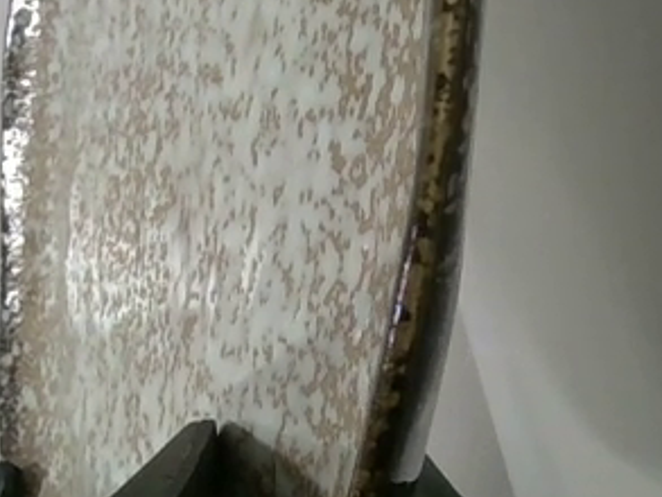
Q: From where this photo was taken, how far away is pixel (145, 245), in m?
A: Roughly 0.190 meters.
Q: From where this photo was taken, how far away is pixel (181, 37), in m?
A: Roughly 0.182 meters.
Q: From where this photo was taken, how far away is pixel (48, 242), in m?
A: Roughly 0.262 meters.
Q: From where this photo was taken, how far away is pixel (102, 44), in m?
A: Roughly 0.230 meters.
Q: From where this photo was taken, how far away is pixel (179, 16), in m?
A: Roughly 0.185 meters.
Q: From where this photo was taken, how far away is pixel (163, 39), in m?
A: Roughly 0.192 meters.
